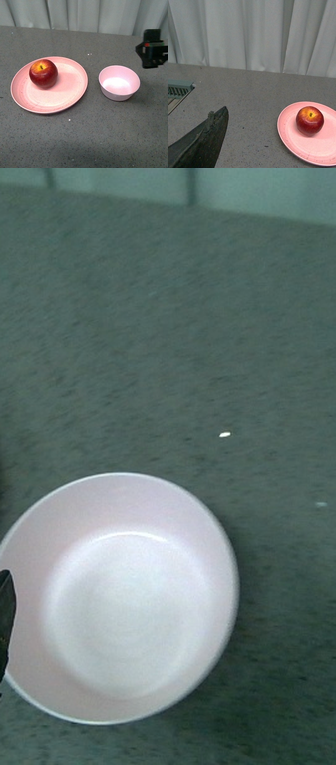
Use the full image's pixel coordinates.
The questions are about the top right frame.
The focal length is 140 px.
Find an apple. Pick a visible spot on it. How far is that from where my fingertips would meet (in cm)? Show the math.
Where the fingertips would meet: at (286, 111), depth ≈ 10.2 cm
Apple: at (309, 120), depth ≈ 38.5 cm
Forward = object depth - fingertip depth = 38.5 - 10.2 = 28.3 cm
Right of the fingertips ≈ 9.2 cm
Down from the fingertips ≈ 7.8 cm
Distance = sqrt(forward^2 + right^2 + down^2) = sqrt(28.3^2 + 9.2^2 + 7.8^2) = 30.8 cm
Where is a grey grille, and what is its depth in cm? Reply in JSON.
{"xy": [174, 89], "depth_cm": 63.2}
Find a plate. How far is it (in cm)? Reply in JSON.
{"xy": [328, 143], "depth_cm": 40.1}
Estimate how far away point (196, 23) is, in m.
0.672
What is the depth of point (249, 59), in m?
0.747
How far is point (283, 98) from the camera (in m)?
0.575
